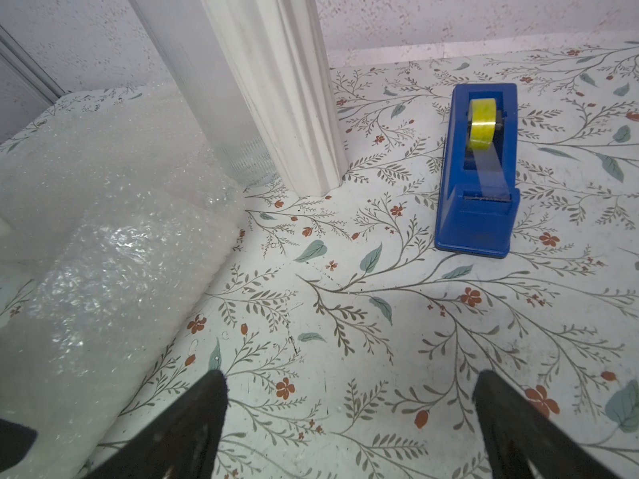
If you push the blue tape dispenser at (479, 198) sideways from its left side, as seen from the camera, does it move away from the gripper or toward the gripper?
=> away from the gripper
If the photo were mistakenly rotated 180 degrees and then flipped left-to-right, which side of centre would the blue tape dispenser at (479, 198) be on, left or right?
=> right
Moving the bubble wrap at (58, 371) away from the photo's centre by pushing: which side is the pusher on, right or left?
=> right
